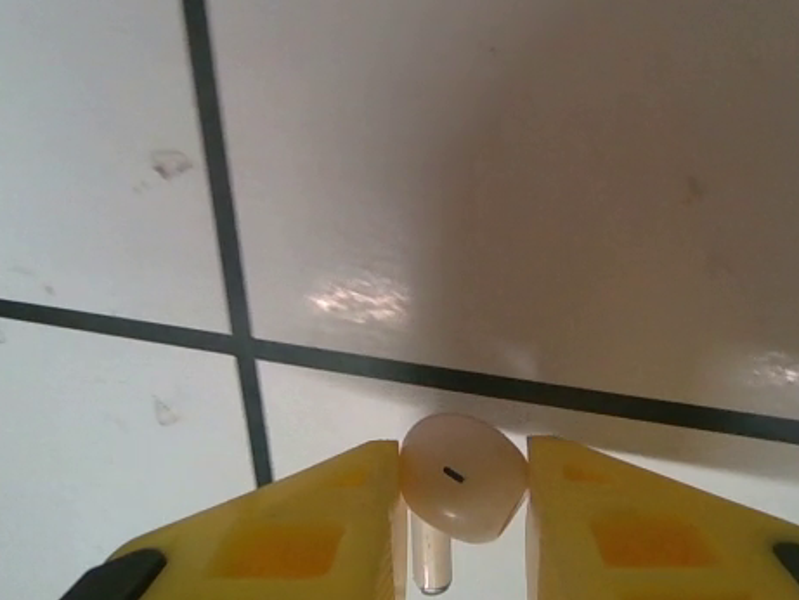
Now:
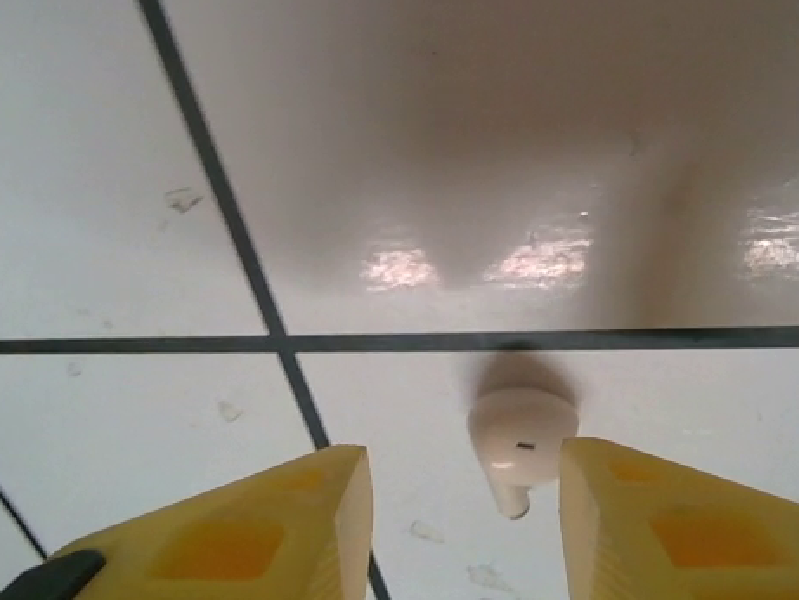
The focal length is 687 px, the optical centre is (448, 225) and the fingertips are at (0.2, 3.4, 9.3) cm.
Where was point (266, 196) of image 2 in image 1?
[264, 177]
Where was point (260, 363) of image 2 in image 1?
[213, 364]
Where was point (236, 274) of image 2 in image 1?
[210, 260]
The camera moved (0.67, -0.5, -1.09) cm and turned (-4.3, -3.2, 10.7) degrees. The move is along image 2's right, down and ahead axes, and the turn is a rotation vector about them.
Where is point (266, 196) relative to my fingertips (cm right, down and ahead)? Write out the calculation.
Match in image 1: (264, 177)
Lens distortion: small
Without the rotation = (264, 177) rotated by (4.3, 3.2, -10.7) degrees = (293, 157)
Disparity in y = 157 - 196 = -39 px
Pixels from centre = 157 - 225 = -68 px
Depth = (focal length * move down - pixels from centre * move ahead) / disparity = (687 * (-0.5) - (-68) * (-1.09)) / (-39) = (-343.5 - 74.12) / (-39) = -417.62 / (-39) = 10.7 cm
Right of the camera = (x - centre x) * depth / focal length = (266 - 448) * 10.7 / 687 = -2.8 cm
Down from the camera = (y - centre y) * depth / focal length = (196 - 225) * 10.7 / 687 = -0.5 cm
Offset = (right, down, depth) - fingertips = (-2.8, -0.5, 10.7) - (0.2, 3.4, 9.3) = (-3.0, -3.9, 1.4) cm
If I closed now, would that point be between the fingertips? no
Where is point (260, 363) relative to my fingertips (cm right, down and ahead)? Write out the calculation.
Match in image 1: (213, 364)
Lens distortion: small
Without the rotation = (213, 364) rotated by (4.3, 3.2, -10.7) degrees = (282, 346)
Disparity in x = 282 - 260 = 22 px
Pixels from centre = 282 - 448 = -166 px
Depth = (focal length * move right - pixels from centre * move ahead) / disparity = (687 * 0.67 - (-166) * (-1.09)) / 22 = (460.29 - 180.94) / 22 = 279.35 / 22 = 12.7 cm
Right of the camera = (x - centre x) * depth / focal length = (260 - 448) * 12.7 / 687 = -3.5 cm
Down from the camera = (y - centre y) * depth / focal length = (363 - 225) * 12.7 / 687 = 2.6 cm
Offset = (right, down, depth) - fingertips = (-3.5, 2.6, 12.7) - (0.2, 3.4, 9.3) = (-3.7, -0.8, 3.4) cm
If I closed now, would that point be between the fingertips? no
